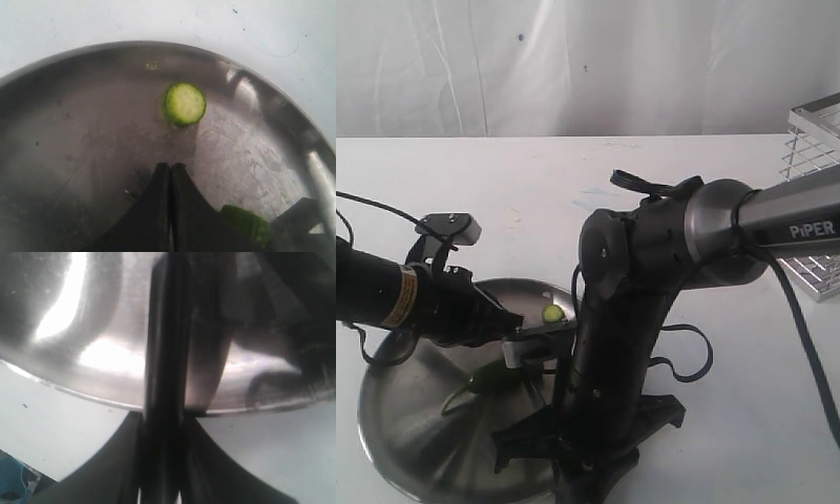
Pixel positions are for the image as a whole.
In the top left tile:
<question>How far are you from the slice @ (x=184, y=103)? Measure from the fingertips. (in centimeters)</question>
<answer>4.4cm.</answer>
